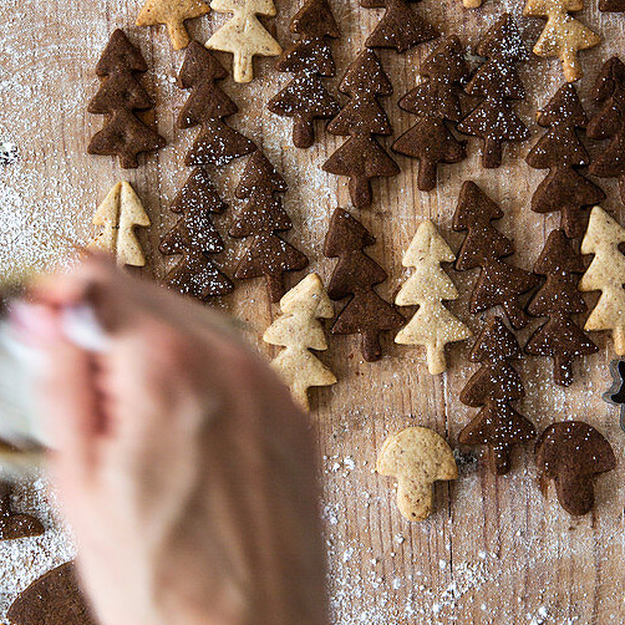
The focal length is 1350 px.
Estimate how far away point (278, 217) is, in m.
0.51
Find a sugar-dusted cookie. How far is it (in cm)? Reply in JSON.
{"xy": [309, 70], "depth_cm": 50.8}
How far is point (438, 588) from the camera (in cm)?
50.9
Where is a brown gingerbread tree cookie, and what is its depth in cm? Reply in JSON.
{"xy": [357, 285], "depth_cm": 50.4}
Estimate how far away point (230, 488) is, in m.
0.33
